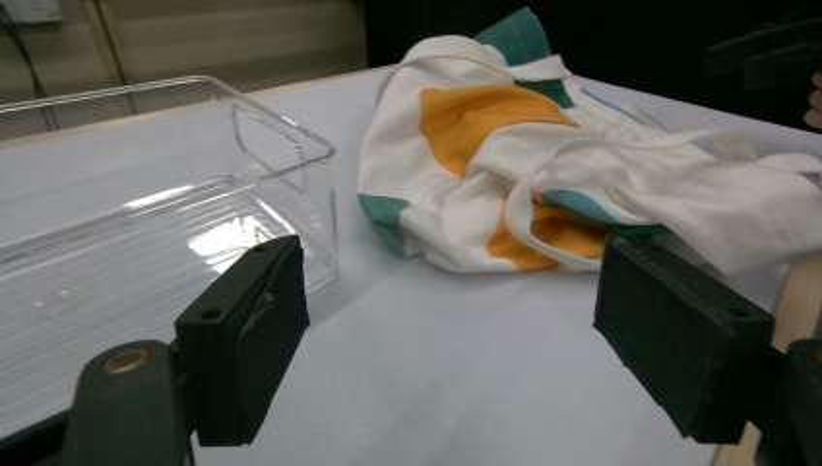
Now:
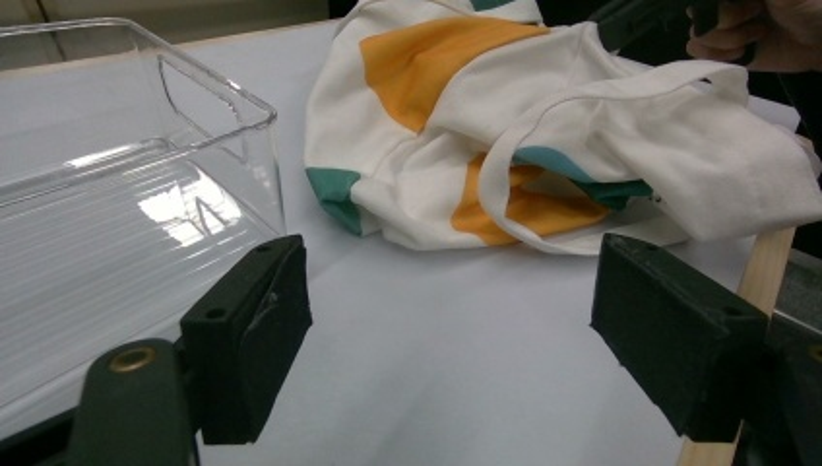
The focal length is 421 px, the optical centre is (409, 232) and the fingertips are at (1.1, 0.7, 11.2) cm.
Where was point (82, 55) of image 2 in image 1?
[159, 107]
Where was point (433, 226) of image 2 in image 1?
[471, 250]
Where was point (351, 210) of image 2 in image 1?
[397, 232]
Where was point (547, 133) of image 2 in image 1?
[568, 174]
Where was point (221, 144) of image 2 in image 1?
[284, 177]
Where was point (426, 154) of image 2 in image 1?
[466, 189]
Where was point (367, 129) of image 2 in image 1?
[416, 169]
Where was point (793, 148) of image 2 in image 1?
[803, 184]
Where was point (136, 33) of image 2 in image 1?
[215, 87]
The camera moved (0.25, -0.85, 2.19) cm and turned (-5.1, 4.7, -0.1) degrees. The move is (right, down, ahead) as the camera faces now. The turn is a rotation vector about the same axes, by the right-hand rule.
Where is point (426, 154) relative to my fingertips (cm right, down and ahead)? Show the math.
Same point in image 1: (466, 189)
Lens distortion: small
Without the rotation = (466, 189) rotated by (5.1, -4.7, 0.1) degrees = (432, 151)
Parallax in x = 432 − 426 = 6 px, too small to triangulate
Estimated depth ≈ 25.9 cm
Right of the camera = (x − centre x) × depth / focal length = (426 − 409) × 25.9 / 421 = 1.0 cm
Down from the camera = (y − centre y) × depth / focal length = (154 − 232) × 25.9 / 421 = -4.8 cm
From the fingertips = (right, down, depth) − fingertips = (1.0, -4.8, 25.9) − (1.1, 0.7, 11.2) = (-0.1, -5.5, 14.7) cm
Between the fingers? no
